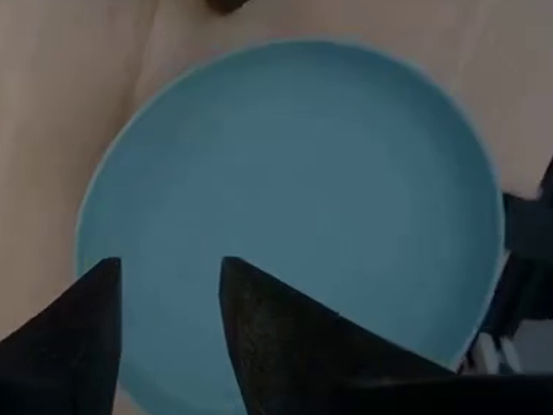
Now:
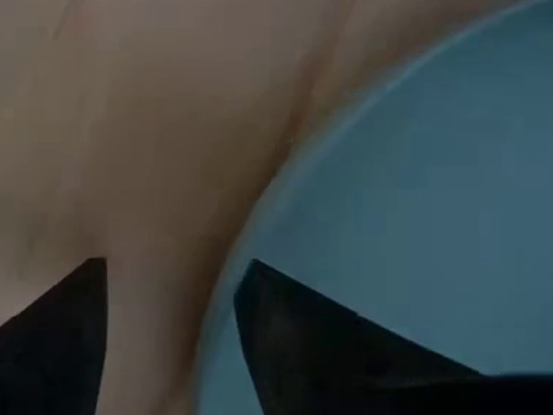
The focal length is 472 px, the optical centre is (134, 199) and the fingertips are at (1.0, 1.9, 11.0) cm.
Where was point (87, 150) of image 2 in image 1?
[6, 156]
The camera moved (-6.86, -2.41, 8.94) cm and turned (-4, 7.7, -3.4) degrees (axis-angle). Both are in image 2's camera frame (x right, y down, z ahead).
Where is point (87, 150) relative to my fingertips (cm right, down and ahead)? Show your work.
Match in image 1: (6, 156)
Lens distortion: small
Without the rotation = (6, 156) rotated by (4, -7.7, 3.4) degrees = (-63, 110)
Disparity in x = -63 - 87 = -150 px
Pixels from centre = -63 - 134 = -197 px
Depth = (focal length * move right - pixels from centre * move ahead) / disparity = (472 * (-6.86) - (-197) * 8.94) / (-150) = (-3237.92 - (-1761.18)) / (-150) = -1476.74 / (-150) = 9.8 cm
Right of the camera = (x - centre x) * depth / focal length = (87 - 134) * 9.8 / 472 = -1.0 cm
Down from the camera = (y - centre y) * depth / focal length = (150 - 199) * 9.8 / 472 = -1.0 cm
From the fingertips = (right, down, depth) - fingertips = (-1.0, -1.0, 9.8) - (1.0, 1.9, 11.0) = (-2.0, -2.9, -1.2) cm
Would the fingertips close on that exact spot? no
